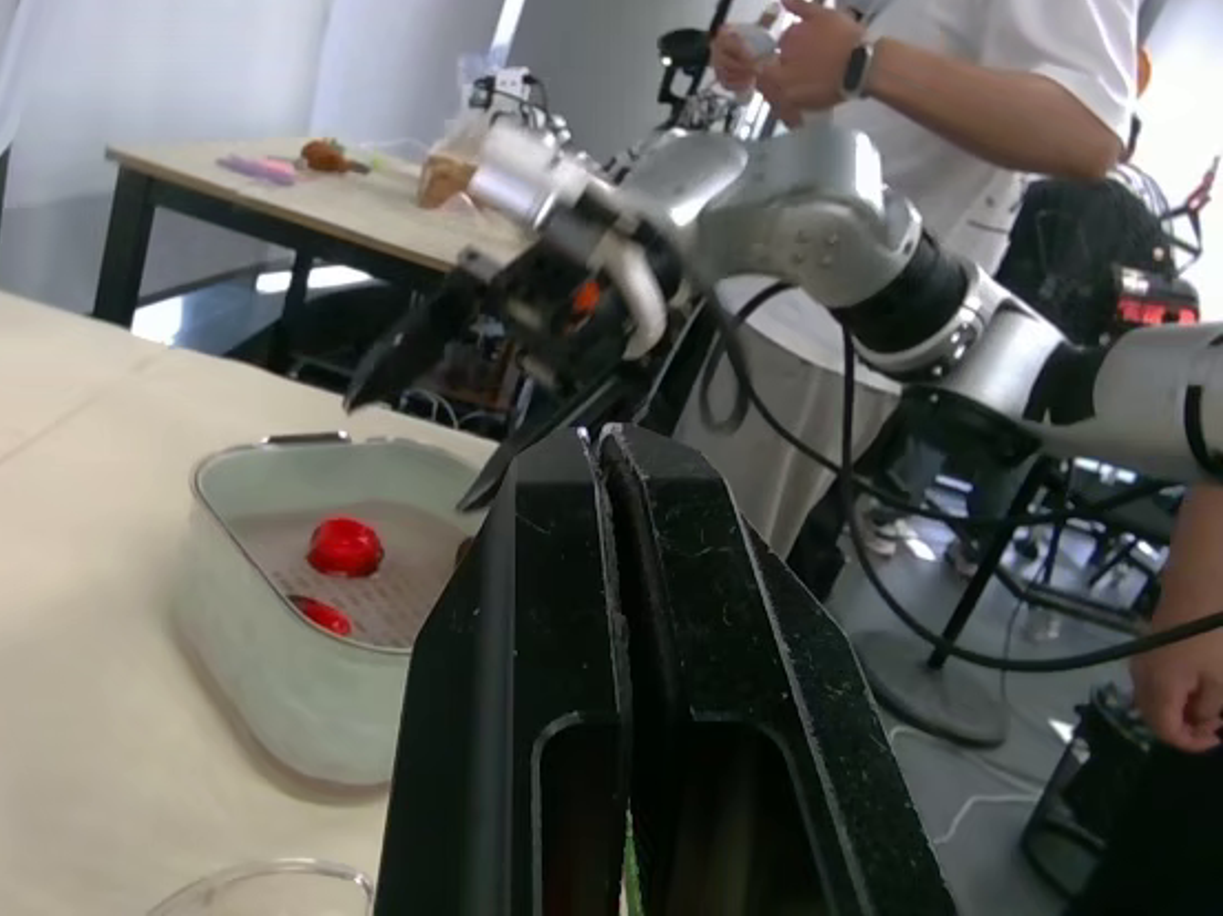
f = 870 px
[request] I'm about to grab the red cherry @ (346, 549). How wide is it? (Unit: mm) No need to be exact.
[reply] To fit around the red cherry @ (346, 549), the fingers should spread 33 mm.
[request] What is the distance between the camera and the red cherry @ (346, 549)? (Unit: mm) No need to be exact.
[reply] The distance between the lens and the red cherry @ (346, 549) is 407 mm.
